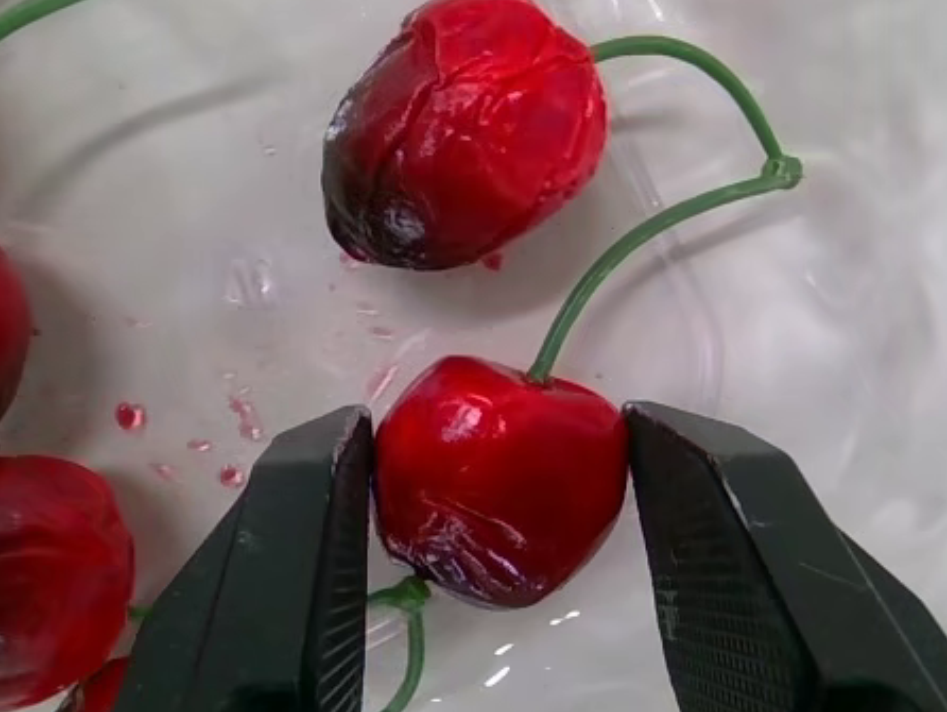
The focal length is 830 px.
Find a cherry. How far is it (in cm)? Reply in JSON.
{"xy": [497, 479], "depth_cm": 9.2}
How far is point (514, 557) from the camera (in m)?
0.09
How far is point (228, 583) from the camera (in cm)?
6.7
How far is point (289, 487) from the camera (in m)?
0.08
